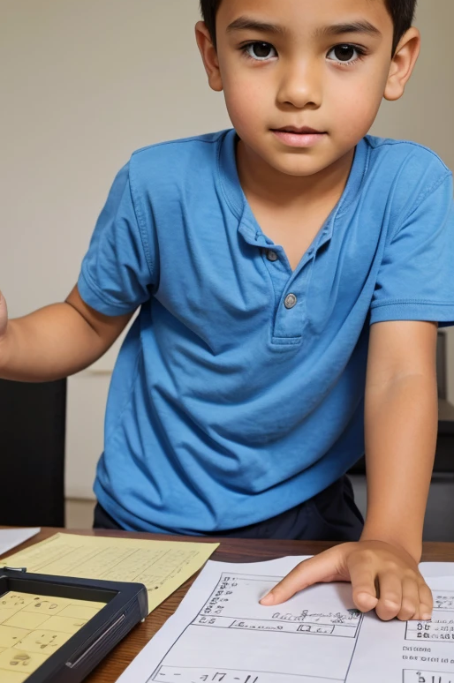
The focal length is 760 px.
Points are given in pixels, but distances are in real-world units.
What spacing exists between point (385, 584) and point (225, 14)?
488mm

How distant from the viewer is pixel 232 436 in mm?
820

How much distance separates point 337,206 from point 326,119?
0.16 m

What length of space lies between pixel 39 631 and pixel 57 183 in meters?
2.54

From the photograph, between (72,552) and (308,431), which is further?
(308,431)

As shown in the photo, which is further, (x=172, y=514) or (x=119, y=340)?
(x=119, y=340)

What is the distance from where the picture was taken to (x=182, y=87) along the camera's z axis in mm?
2712

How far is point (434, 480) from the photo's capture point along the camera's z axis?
4.69ft

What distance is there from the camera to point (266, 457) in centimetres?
81

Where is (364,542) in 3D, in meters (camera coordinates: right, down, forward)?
(0.10, 0.14, 0.54)

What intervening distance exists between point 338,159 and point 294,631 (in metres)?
0.47

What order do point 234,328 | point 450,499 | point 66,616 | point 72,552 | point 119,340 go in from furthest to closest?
point 119,340 → point 450,499 → point 234,328 → point 72,552 → point 66,616

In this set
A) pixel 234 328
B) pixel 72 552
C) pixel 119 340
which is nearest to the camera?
pixel 72 552

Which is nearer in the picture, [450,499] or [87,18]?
[450,499]

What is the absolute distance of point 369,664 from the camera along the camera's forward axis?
394 millimetres

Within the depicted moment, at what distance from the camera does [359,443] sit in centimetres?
84

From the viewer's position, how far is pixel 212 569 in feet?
1.80

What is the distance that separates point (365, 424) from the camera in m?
0.72

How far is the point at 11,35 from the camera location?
2803 mm

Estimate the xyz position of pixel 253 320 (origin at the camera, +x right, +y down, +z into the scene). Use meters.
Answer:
(0.03, -0.02, 0.79)

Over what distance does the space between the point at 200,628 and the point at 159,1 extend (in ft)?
8.69

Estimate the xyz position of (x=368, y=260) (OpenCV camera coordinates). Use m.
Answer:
(0.15, -0.08, 0.78)

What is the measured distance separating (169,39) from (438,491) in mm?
1964
